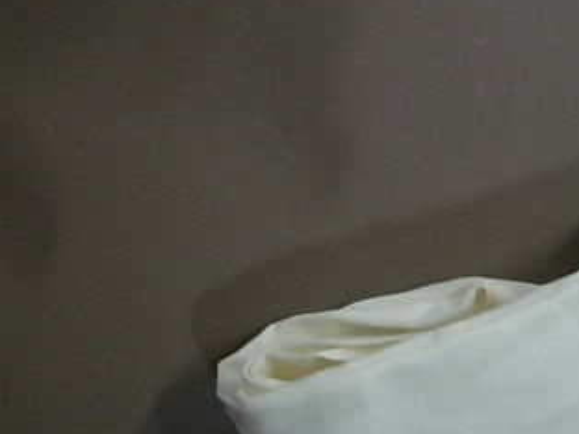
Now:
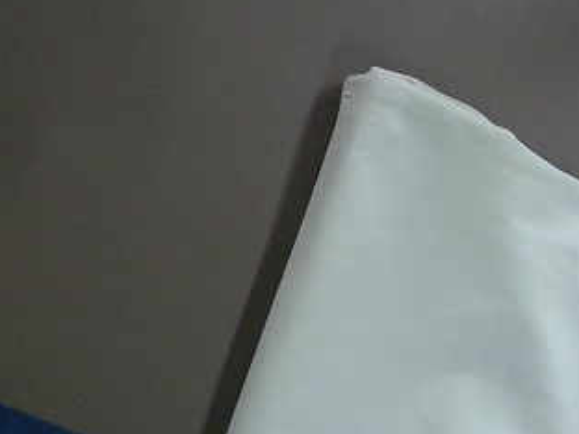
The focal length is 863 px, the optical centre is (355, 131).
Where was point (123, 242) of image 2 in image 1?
out of view
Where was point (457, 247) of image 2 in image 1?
out of view
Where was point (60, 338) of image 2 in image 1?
out of view
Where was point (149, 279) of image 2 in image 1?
out of view
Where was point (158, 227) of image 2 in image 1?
out of view
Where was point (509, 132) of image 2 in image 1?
out of view
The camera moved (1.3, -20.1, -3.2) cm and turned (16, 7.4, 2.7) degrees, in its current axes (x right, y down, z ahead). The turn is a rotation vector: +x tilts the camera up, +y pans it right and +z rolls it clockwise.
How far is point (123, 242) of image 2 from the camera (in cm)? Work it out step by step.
Match in image 1: out of view, so can't triangulate
Depth ≈ 28.9 cm
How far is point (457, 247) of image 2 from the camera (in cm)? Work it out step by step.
Match in image 1: out of view, so can't triangulate
Depth ≈ 33.7 cm
